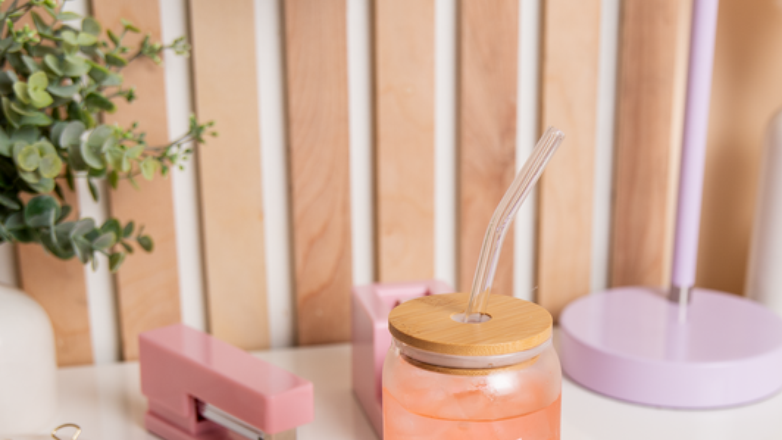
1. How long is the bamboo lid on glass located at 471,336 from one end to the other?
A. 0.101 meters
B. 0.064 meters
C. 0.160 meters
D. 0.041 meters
B
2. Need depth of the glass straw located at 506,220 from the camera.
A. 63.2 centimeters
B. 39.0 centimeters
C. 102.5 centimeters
A
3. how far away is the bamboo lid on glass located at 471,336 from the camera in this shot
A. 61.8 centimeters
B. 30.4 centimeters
A
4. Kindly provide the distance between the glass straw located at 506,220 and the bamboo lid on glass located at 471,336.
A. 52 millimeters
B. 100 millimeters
A
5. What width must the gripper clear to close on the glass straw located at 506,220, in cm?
0.8 centimeters
